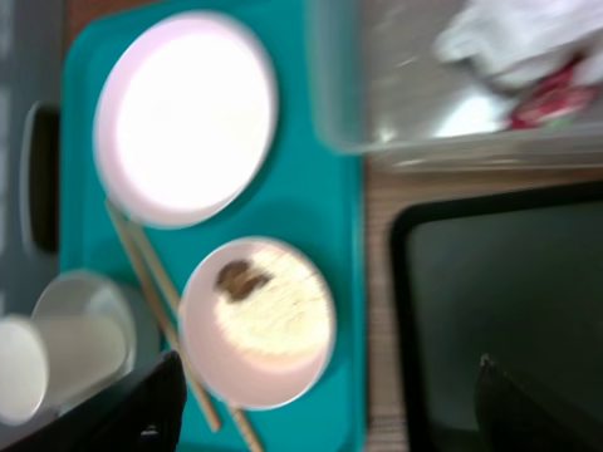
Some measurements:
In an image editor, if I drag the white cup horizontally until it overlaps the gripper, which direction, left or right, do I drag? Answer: right
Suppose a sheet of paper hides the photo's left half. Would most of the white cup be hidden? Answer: yes
